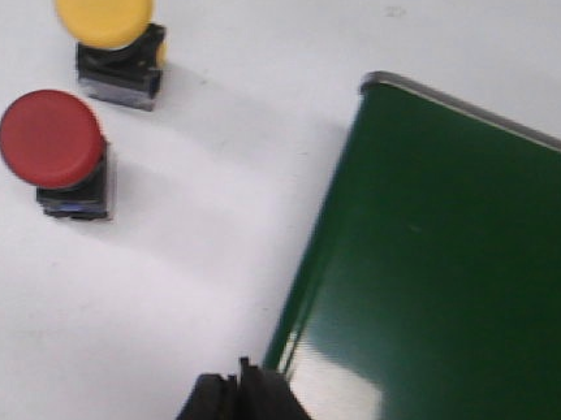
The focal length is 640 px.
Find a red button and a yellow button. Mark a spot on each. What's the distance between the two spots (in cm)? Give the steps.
Red button: pixel (50, 141), depth ~ 23.8 cm
Yellow button: pixel (106, 17), depth ~ 24.7 cm
Gap in the image plane ~ 5.3 cm
Depth gap = 24.7 - 23.8 = 0.9 cm
Distance = sqrt(gap in the image plane**2 + depth gap**2) = sqrt(5.3**2 + 0.9**2) = 5.4 cm
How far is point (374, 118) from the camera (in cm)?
25.3
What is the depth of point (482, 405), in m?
0.24
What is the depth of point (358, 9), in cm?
33.4
